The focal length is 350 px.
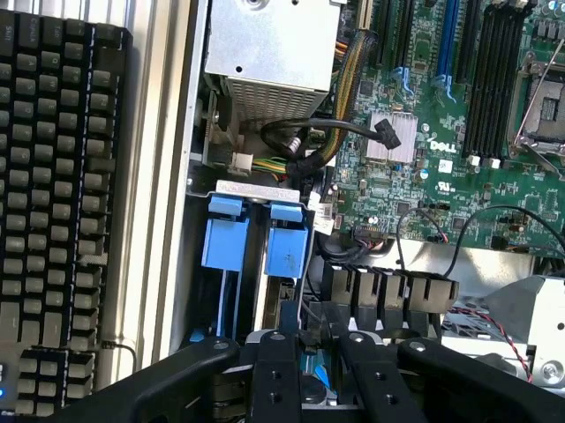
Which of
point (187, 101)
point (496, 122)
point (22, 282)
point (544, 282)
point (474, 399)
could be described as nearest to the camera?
point (474, 399)

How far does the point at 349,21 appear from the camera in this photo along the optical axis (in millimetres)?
313

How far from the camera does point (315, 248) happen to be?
0.333 meters

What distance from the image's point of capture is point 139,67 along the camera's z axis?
1.062 feet

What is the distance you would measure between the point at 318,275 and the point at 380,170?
11.6 cm

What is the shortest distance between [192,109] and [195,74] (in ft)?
0.055

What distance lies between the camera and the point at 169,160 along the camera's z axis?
1.083ft

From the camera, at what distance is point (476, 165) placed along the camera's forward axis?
0.318 metres

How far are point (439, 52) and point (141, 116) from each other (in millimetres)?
287

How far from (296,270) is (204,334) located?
86 millimetres

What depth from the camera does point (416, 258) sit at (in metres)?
0.351

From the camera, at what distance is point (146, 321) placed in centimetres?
34.1

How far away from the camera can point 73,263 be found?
30.6 centimetres

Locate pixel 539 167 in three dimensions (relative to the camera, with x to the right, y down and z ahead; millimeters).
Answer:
(258, -47, 343)

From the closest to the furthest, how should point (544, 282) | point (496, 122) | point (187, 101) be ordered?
point (187, 101) < point (544, 282) < point (496, 122)

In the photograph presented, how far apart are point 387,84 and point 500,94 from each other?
11.3 cm

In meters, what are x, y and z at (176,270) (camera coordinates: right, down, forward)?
(-0.053, 0.028, 0.173)

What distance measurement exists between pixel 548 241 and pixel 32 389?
51.3 centimetres

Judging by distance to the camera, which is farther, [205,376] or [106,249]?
[106,249]

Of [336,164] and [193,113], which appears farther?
[336,164]

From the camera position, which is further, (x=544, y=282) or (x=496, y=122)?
(x=496, y=122)

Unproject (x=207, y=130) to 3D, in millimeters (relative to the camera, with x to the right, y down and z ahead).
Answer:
(-41, -46, 190)

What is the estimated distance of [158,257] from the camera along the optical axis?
33.5cm
